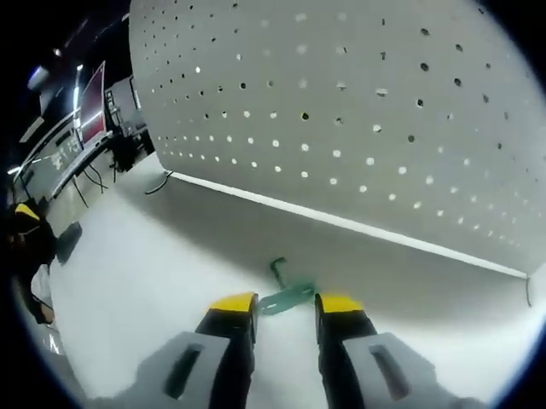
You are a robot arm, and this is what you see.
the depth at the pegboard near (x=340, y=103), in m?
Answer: 0.100 m
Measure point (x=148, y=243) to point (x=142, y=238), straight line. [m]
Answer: 0.020 m
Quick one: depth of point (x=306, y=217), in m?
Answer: 0.186 m
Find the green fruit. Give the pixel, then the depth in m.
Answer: I don't see any green fruit in this image.
